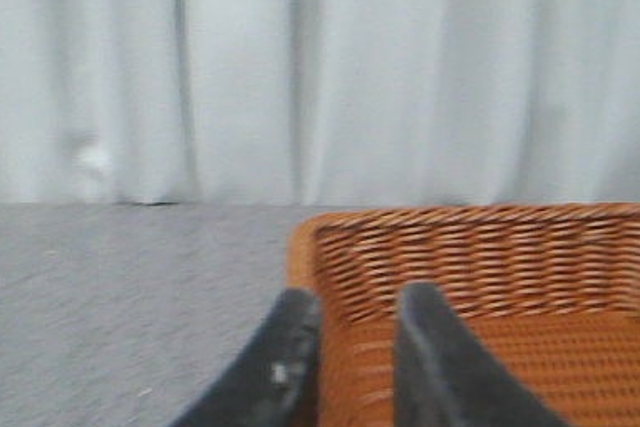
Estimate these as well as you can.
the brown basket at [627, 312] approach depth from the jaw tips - 32.1 centimetres
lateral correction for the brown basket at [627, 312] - right
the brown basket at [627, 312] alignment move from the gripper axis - 16.4 centimetres right / 18.7 centimetres down
